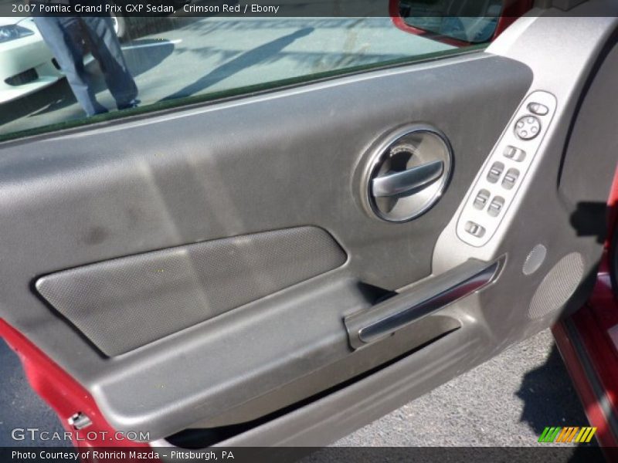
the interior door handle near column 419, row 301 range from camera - 109.3cm
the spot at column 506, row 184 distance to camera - 110.3cm
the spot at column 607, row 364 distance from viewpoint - 121.7cm
